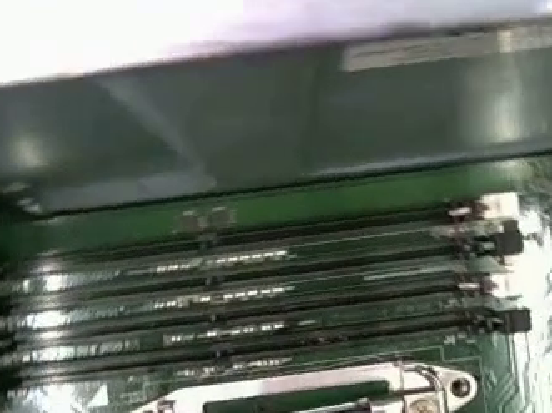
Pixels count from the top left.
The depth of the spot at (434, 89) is 10.5 cm.
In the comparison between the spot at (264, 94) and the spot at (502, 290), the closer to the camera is the spot at (264, 94).
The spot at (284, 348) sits 18.5 cm from the camera.
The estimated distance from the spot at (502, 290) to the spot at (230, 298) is 7.5 cm.
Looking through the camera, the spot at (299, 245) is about 18.7 cm away.
